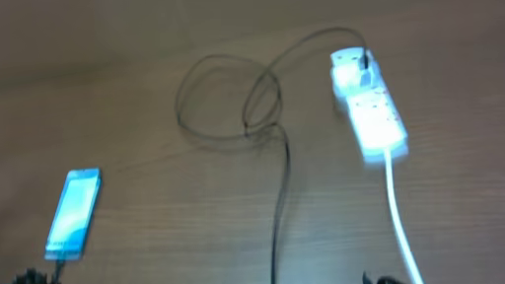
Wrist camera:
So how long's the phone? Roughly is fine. Around 0.17 metres
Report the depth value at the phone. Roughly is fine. Around 0.58 metres
